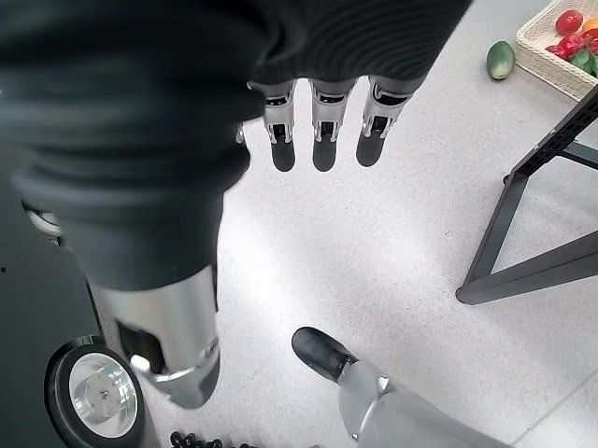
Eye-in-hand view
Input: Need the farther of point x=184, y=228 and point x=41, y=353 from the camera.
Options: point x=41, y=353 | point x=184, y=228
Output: point x=41, y=353
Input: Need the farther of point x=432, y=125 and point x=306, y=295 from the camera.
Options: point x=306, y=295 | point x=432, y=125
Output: point x=432, y=125
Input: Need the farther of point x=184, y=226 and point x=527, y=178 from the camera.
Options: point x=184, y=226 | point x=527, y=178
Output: point x=527, y=178
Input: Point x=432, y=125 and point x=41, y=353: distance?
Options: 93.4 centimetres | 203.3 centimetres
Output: 93.4 centimetres
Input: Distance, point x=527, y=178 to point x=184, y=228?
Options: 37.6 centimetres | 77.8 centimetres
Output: 77.8 centimetres
